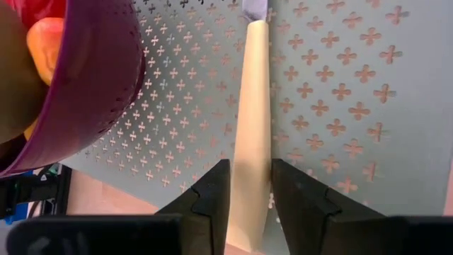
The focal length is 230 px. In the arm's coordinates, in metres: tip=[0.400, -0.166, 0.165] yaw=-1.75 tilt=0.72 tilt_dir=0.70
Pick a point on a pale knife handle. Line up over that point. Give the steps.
Pale knife handle: at (253, 106)
Spot straight below the gripper: (249, 167)
Gap right in the image ≈ 0.003 m
Gap up in the image ≈ 0.029 m
Image right, in the arm's axes = (cos(yaw), sin(yaw)) = (cos(-1.75), sin(-1.75)) = (-0.178, -0.984)
Image up, in the arm's axes = (-sin(yaw), cos(yaw)) = (0.984, -0.178)
Move = gap right · image right + gap up · image up = 0.003 · (-0.178, -0.984) + 0.029 · (0.984, -0.178) = (0.028, -0.008) m
Goal = tip + move = (0.400, -0.166) + (0.028, -0.008) = (0.428, -0.174) m
Distance to move = √(0.028² + (-0.008)²) = 0.029 m
Lined up to begin with (within 0.02 m)? 0.029 ≥ 0.02, so no
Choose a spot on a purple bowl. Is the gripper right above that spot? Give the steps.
Purple bowl: at (99, 78)
Spot straight below the gripper: (249, 167)
Gap right in the image ≈ -0.056 m
Gap up in the image ≈ 0.042 m
Image right, in the arm's axes = (cos(yaw), sin(yaw)) = (cos(-1.75), sin(-1.75)) = (-0.178, -0.984)
Image up, in the arm's axes = (-sin(yaw), cos(yaw)) = (0.984, -0.178)
Move = gap right · image right + gap up · image up = -0.056 · (-0.178, -0.984) + 0.042 · (0.984, -0.178) = (0.051, 0.048) m
Goal = tip + move = (0.400, -0.166) + (0.051, 0.048) = (0.451, -0.118) m
Distance to move = √(0.051² + 0.048²) = 0.070 m
Lined up (within 0.02 m)? 0.070 ≥ 0.02, so no
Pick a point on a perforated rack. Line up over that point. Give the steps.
Perforated rack: at (333, 92)
Spot straight below the gripper: (249, 167)
Gap right in the image ≈ 0.037 m
Gap up in the image ≈ 0.034 m
Image right, in the arm's axes = (cos(yaw), sin(yaw)) = (cos(-1.75), sin(-1.75)) = (-0.178, -0.984)
Image up, in the arm's axes = (-sin(yaw), cos(yaw)) = (0.984, -0.178)
Move = gap right · image right + gap up · image up = 0.037 · (-0.178, -0.984) + 0.034 · (0.984, -0.178) = (0.027, -0.042) m
Goal = tip + move = (0.400, -0.166) + (0.027, -0.042) = (0.427, -0.208) m
Distance to move = √(0.027² + (-0.042)²) = 0.050 m
Lined up to begin with (within 0.02 m)? 0.050 ≥ 0.02, so no
